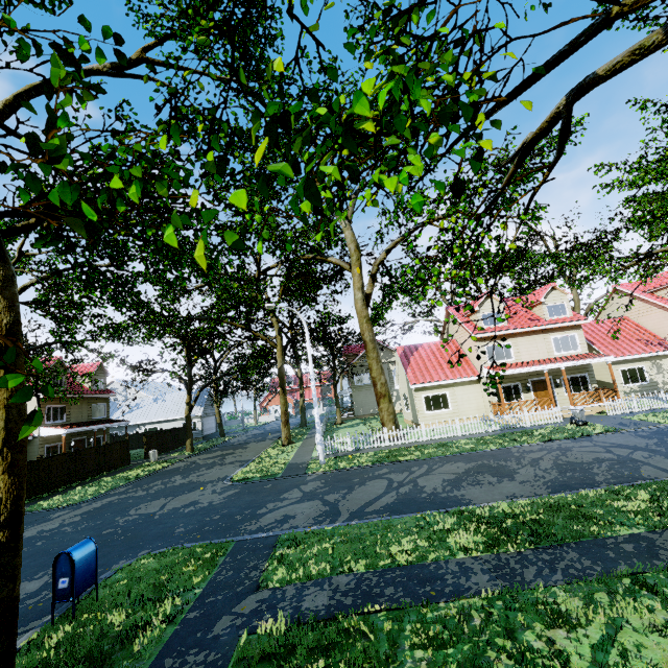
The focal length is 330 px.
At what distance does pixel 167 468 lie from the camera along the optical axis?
24.2 m

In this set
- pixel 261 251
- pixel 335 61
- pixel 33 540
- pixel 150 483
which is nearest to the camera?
pixel 261 251

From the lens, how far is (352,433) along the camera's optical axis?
26.8 meters

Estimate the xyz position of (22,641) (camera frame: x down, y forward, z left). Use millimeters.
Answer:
(5601, 6086, 5677)

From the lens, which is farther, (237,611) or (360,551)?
(360,551)

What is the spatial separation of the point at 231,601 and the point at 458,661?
4243mm

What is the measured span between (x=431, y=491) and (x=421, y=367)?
50.4ft

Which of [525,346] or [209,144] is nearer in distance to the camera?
[209,144]

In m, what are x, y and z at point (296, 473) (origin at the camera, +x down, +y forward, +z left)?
(6.96, 16.69, 1.85)

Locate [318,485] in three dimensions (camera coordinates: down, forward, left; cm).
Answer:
(631, 1388, 63)

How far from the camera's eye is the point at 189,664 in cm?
488

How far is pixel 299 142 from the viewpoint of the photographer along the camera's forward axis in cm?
155

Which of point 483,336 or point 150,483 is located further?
point 483,336

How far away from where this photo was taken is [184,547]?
30.3ft

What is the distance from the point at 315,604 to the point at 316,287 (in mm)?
24695

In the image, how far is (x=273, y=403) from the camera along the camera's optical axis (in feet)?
243

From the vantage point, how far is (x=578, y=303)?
1620 inches

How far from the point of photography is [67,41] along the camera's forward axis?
196 centimetres

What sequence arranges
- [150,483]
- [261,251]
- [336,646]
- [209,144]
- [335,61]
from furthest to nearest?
[150,483] → [335,61] → [336,646] → [261,251] → [209,144]

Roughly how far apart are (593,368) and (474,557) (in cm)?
2756

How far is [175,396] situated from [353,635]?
46591 mm

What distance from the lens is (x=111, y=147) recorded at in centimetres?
229

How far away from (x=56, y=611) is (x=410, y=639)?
734cm
